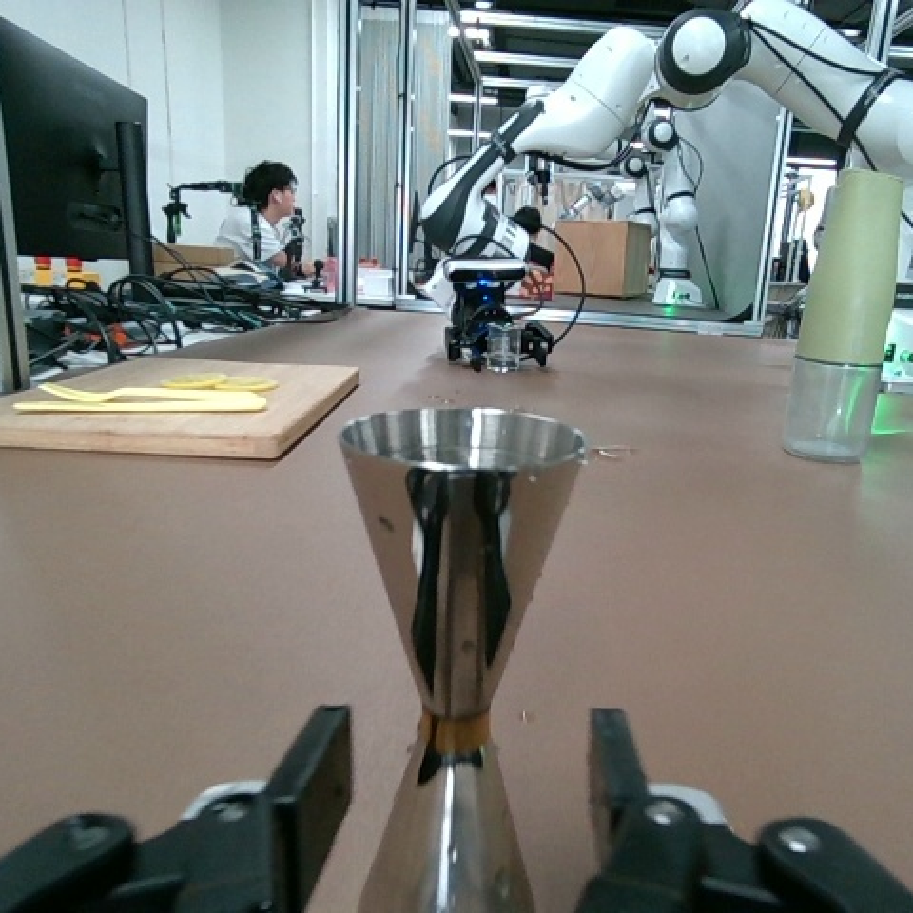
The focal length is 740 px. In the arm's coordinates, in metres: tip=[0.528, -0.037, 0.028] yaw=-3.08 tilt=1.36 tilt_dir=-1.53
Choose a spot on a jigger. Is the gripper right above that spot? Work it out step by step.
Jigger: at (457, 569)
Going straight down, the gripper lands at: (466, 891)
Offset right in the picture ≈ -0.002 m
Offset up in the picture ≈ -0.030 m (measured parallel to the ground, though from here the point appears above the landing spot)
Picture right, in the arm's axes = (cos(yaw), sin(yaw)) = (cos(-3.08), sin(-3.08)) = (-0.998, -0.062)
Picture up, in the arm's axes = (-sin(yaw), cos(yaw)) = (0.062, -0.998)
Move = offset right × picture right + offset up × picture up = -0.002 × (-0.998, -0.062) + (-0.030) × (0.062, -0.998) = (0.000, 0.030) m
Goal = tip + move = (0.528, -0.037) + (0.000, 0.030) = (0.528, -0.007) m
Length of the move = √(0.000² + 0.030²) = 0.030 m
Lined up (within 0.02 m)? 0.030 ≥ 0.02, so no
